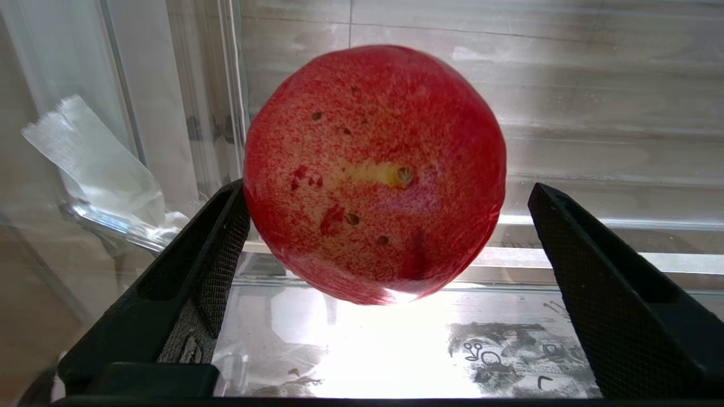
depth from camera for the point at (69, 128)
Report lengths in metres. Close to 0.104 m.
